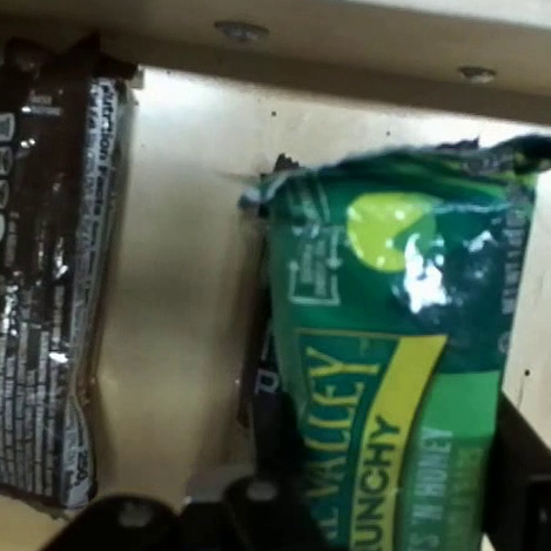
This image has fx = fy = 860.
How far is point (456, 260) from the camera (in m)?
0.136
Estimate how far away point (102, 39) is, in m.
0.230
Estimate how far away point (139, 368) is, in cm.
25.8
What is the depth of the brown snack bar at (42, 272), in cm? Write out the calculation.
Physical size: about 12.2 cm
Endpoints: (18, 499), (67, 48)
Size in the image = sqrt((67 - 18)^2 + (499 - 48)^2) = 454 px
Depth = focal length * physical size / size in the image = 860 * 12.2 / 454 = 23.1 cm
